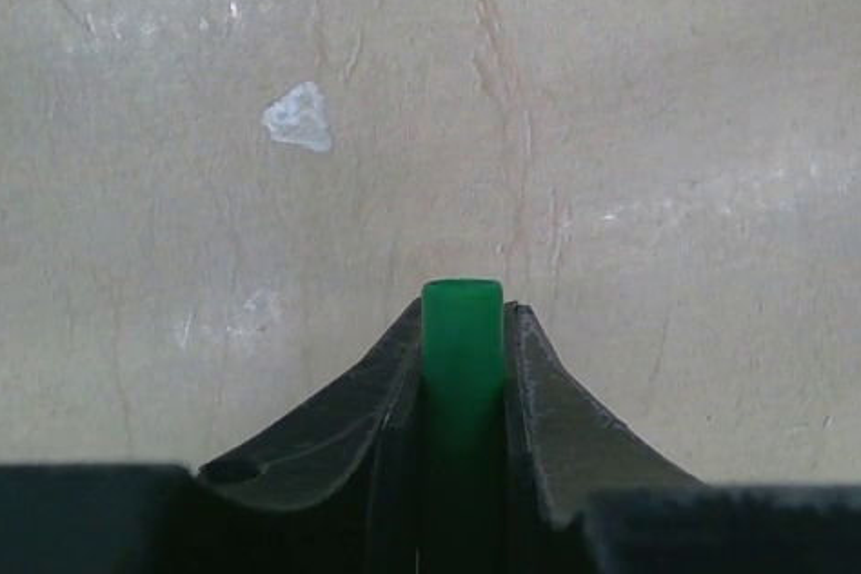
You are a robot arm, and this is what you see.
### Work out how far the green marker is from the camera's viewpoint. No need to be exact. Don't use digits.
ten centimetres

